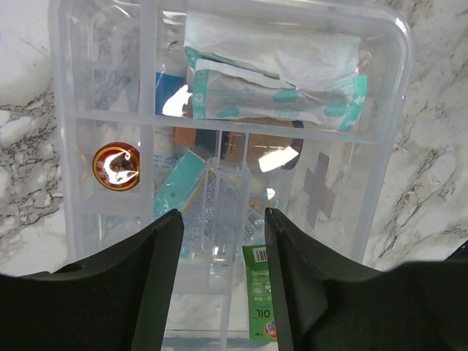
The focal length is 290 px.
If the medicine kit seen at 220,111 is struck on the side facing away from the red disc seen at 115,161, which way does it get knocked from the camera's view, right or left?
left
Suppose the picture is spun 180°: on which side of the medicine kit seen at 220,111 does the red disc seen at 115,161 land, left or right?
right
